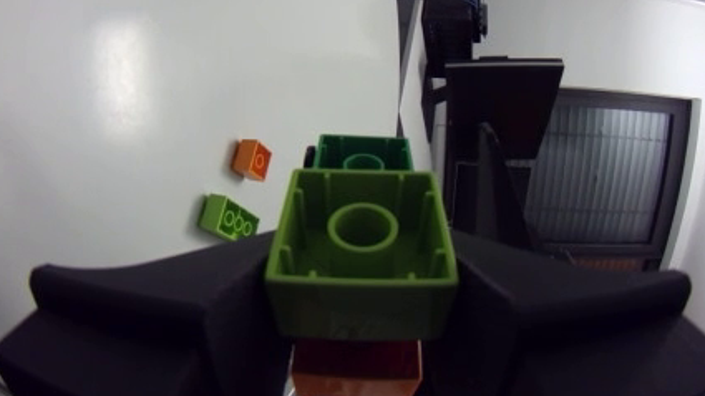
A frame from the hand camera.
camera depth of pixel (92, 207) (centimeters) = 20
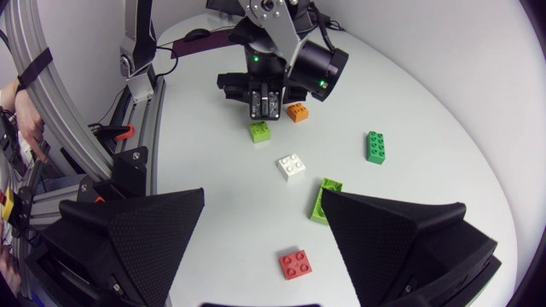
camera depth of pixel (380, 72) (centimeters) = 56
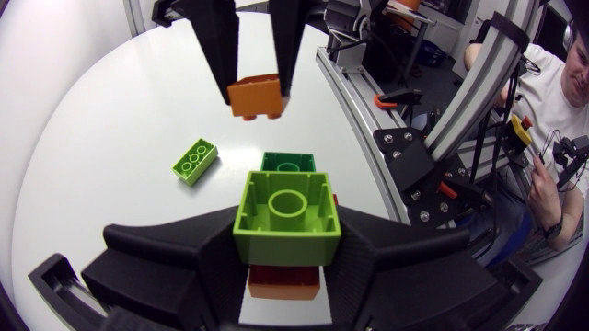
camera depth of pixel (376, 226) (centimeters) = 6
